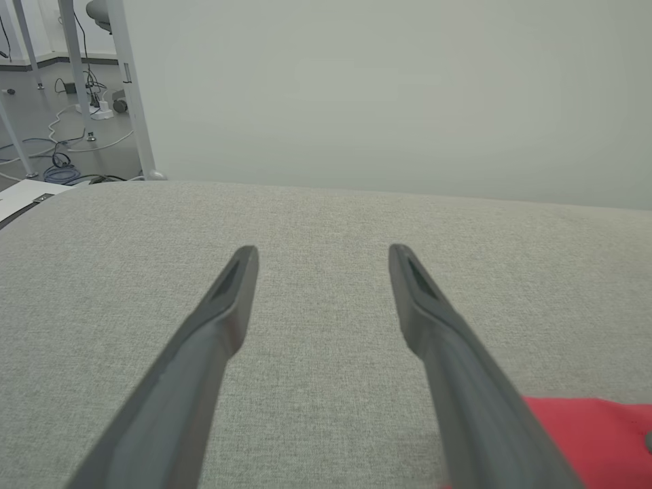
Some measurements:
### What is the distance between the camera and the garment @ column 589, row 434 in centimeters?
21.5

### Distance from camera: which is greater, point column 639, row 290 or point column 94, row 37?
point column 94, row 37

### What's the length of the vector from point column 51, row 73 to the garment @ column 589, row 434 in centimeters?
318.8

